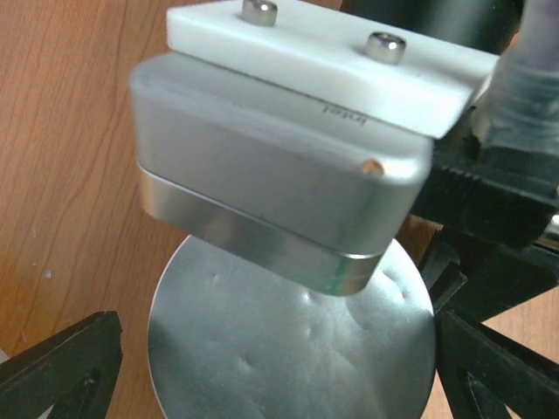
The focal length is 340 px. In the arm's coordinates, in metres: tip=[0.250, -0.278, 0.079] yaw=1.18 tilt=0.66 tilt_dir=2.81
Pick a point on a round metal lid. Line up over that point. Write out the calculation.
Round metal lid: at (247, 345)
Spot straight below the gripper: (278, 333)
Offset right in the image ~ -0.010 m
Offset up in the image ~ -0.003 m
Image right, in the arm's axes = (cos(yaw), sin(yaw)) = (cos(1.18), sin(1.18)) = (0.381, 0.925)
Image up, in the arm's axes = (-sin(yaw), cos(yaw)) = (-0.925, 0.381)
Move = offset right * image right + offset up * image up = -0.010 * (0.381, 0.925) + (-0.003) * (-0.925, 0.381) = (-0.001, -0.010) m
New position = tip + move = (0.250, -0.278) + (-0.001, -0.010) = (0.249, -0.288) m
Distance to move = sqrt((-0.001)**2 + (-0.010)**2) = 0.010 m
Lined up before the move (within 0.02 m)? 0.010 < 0.02, so yes
